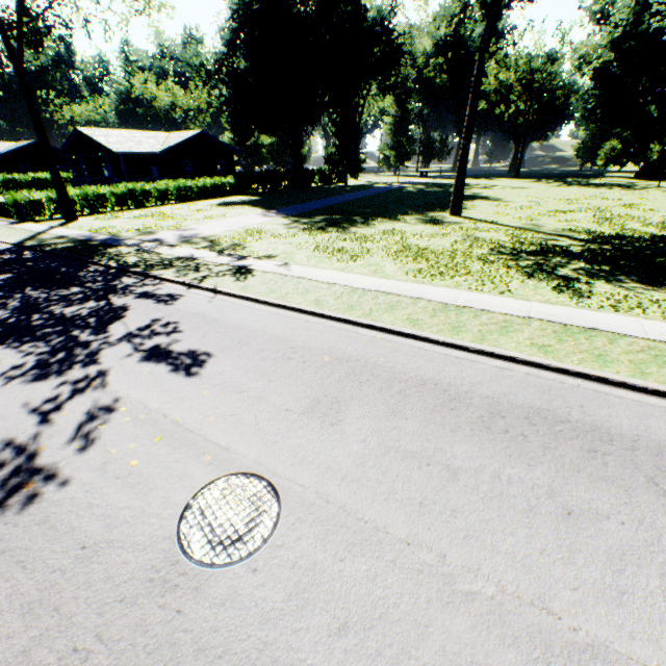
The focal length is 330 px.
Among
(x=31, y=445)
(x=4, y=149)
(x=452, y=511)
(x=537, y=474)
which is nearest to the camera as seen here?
(x=452, y=511)

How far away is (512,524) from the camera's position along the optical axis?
12.0 ft

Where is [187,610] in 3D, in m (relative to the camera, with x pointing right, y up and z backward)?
(-1.31, -2.51, -3.01)

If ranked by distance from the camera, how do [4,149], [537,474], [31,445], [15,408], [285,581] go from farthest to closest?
1. [4,149]
2. [15,408]
3. [31,445]
4. [537,474]
5. [285,581]

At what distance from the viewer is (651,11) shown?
39469 mm

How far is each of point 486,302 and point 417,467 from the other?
610cm

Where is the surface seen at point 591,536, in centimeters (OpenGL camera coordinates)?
(274, -216, -353)

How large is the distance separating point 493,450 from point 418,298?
5.40 metres

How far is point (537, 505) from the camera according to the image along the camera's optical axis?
12.7 ft

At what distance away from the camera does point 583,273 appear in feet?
37.1

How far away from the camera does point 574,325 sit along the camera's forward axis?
25.2 feet

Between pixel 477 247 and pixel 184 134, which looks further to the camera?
pixel 184 134

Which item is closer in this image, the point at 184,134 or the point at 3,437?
the point at 3,437

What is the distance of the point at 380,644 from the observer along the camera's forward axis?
2.78 metres

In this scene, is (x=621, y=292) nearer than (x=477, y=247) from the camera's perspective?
Yes

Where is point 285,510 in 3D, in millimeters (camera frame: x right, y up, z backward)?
(-548, -2053, -3854)

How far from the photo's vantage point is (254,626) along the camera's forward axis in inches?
114

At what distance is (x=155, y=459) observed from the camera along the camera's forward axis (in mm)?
4547

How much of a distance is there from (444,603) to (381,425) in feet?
7.56

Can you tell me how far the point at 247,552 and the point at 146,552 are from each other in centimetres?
106

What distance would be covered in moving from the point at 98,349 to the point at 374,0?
46134mm

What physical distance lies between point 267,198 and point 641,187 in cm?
4239

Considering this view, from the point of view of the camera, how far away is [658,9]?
41281 millimetres
